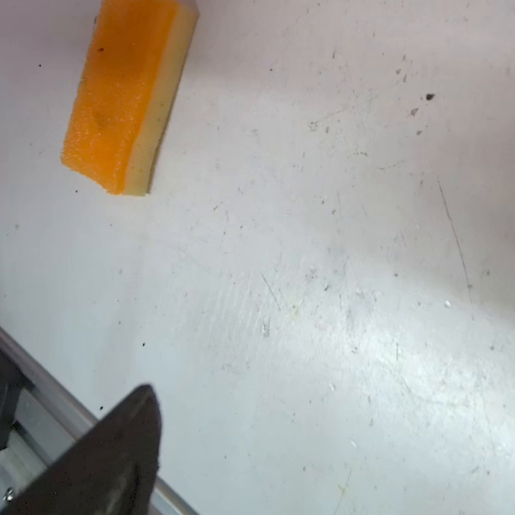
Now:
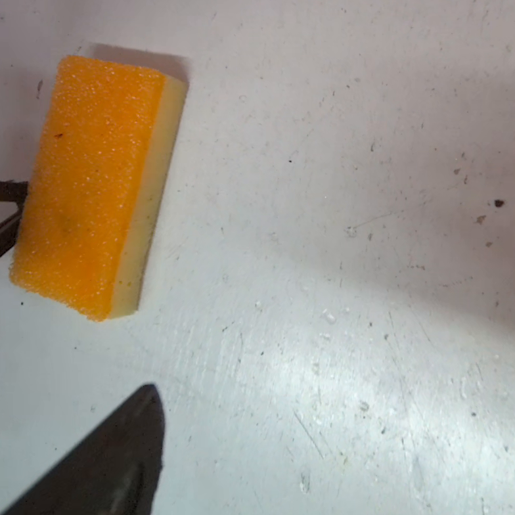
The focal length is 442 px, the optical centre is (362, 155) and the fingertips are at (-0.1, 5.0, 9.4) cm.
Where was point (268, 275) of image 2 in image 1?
[249, 164]
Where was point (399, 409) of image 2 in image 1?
[339, 271]
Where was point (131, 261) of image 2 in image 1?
[143, 152]
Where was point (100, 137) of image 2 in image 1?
[128, 50]
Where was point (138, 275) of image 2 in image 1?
[150, 164]
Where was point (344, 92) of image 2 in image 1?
[315, 9]
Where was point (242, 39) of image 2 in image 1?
out of view
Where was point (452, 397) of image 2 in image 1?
[381, 262]
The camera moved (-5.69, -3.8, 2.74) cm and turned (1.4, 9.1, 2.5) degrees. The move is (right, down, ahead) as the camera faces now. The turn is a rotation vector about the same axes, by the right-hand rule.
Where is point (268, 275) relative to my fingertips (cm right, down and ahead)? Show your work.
Match in image 1: (249, 164)
Lens distortion: small
With the camera's turn undone = (249, 164) rotated by (-1.4, -9.1, -2.5) degrees = (171, 182)
Disparity in x = 171 - 268 = -97 px
Pixels from centre = 171 - 362 = -191 px
Depth = (focal length * move right - pixels from centre * move ahead) / disparity = (442 * (-5.69) - (-191) * 2.74) / (-97) = (-2514.98 - (-523.34)) / (-97) = -1991.64 / (-97) = 20.5 cm
Right of the camera: about -4.4 cm
Down from the camera: about 5.2 cm
From the fingertips = (right, down, depth) - fingertips = (-4.4, 5.2, 20.5) - (-0.1, 5.0, 9.4) = (-4.3, 0.2, 11.1) cm
Between the fingers? no
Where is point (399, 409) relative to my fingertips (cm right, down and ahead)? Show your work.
Match in image 1: (339, 271)
Lens distortion: small
With the camera's turn undone = (339, 271) rotated by (-1.4, -9.1, -2.5) degrees = (273, 288)
Disparity in x = 273 - 399 = -126 px
Pixels from centre = 273 - 362 = -89 px
Depth = (focal length * move right - pixels from centre * move ahead) / disparity = (442 * (-5.69) - (-89) * 2.74) / (-126) = (-2514.98 - (-243.86)) / (-126) = -2271.12 / (-126) = 18.0 cm
Right of the camera: about 1.5 cm
Down from the camera: about 9.7 cm
From the fingertips = (right, down, depth) - fingertips = (1.5, 9.7, 18.0) - (-0.1, 5.0, 9.4) = (1.6, 4.7, 8.6) cm
Between the fingers? no
